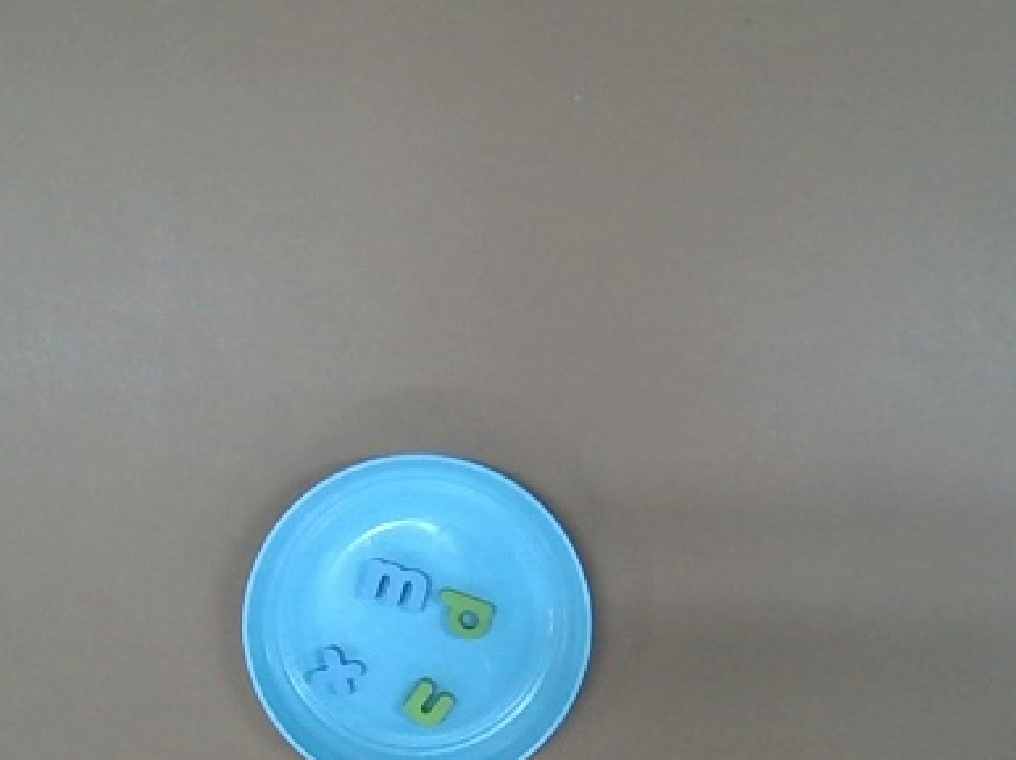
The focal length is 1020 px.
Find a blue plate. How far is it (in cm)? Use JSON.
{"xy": [419, 603], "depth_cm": 60.4}
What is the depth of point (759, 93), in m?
0.601
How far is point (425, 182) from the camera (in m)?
0.595
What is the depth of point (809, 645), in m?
0.621
